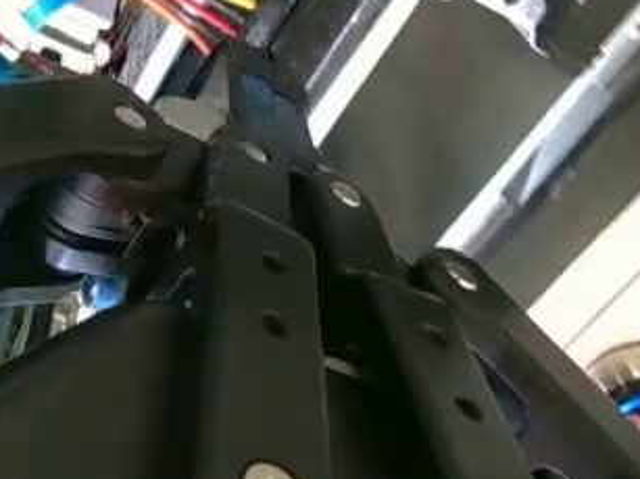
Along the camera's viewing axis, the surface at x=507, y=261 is 0.199 metres out.
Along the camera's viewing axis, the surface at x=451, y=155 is 0.252 metres out.
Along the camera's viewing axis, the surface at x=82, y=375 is 0.077 metres out.
